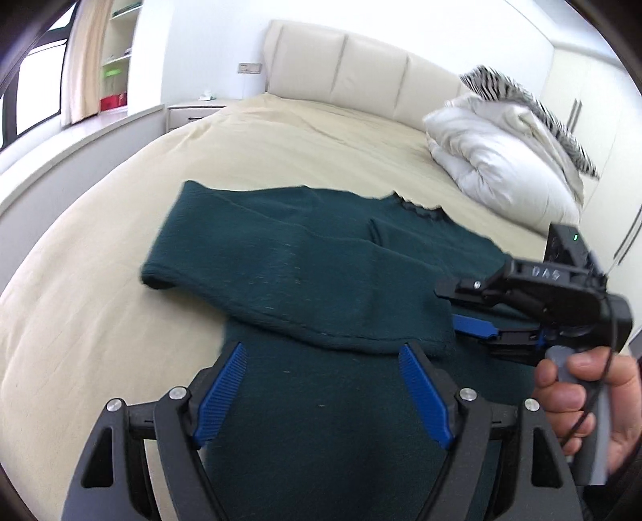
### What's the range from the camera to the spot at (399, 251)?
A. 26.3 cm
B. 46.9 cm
A. 26.3 cm

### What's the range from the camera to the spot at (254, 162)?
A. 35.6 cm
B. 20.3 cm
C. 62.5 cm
A. 35.6 cm

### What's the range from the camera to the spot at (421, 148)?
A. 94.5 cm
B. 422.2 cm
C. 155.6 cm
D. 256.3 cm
A. 94.5 cm

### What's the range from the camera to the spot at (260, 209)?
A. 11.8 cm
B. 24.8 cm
B. 24.8 cm

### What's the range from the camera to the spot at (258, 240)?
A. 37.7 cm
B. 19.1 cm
B. 19.1 cm

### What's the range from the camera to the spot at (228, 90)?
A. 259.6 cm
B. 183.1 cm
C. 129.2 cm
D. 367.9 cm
C. 129.2 cm

